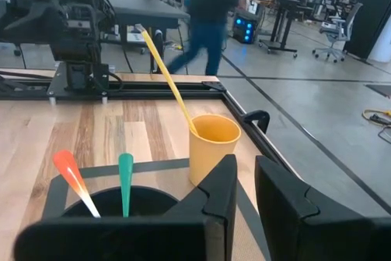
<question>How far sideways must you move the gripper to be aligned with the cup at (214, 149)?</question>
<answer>2.1 centimeters to the left</answer>
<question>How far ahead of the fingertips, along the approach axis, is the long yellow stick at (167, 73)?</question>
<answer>22.2 centimeters</answer>
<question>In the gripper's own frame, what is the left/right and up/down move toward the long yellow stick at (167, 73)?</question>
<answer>7.9 centimeters to the left; 0.1 centimeters up</answer>
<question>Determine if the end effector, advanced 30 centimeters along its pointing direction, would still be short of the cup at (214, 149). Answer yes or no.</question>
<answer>No</answer>
